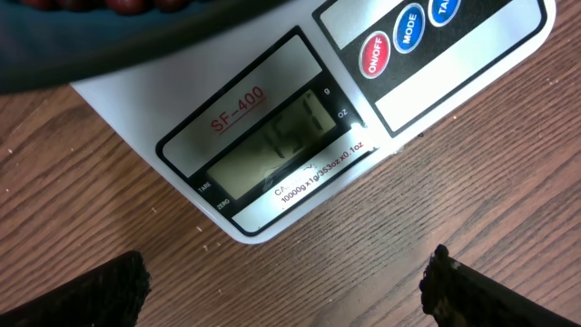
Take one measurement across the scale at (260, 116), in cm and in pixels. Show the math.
Real size ~ 15.7 cm
Edges: (154, 167), (554, 17)
Apparent size = sqrt((554 - 154)**2 + (167 - 17)**2) = 427 px
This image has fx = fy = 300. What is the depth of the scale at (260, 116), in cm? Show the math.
Distance from the camera = focal length * real size / apparent size = 300 * 15.7 / 427 = 11.0 cm
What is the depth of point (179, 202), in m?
0.138
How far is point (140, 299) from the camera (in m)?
0.093
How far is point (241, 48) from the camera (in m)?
0.099
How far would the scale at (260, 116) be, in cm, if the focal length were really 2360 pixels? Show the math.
Distance from the camera = focal length * real size / apparent size = 2360 * 15.7 / 427 = 86.8 cm
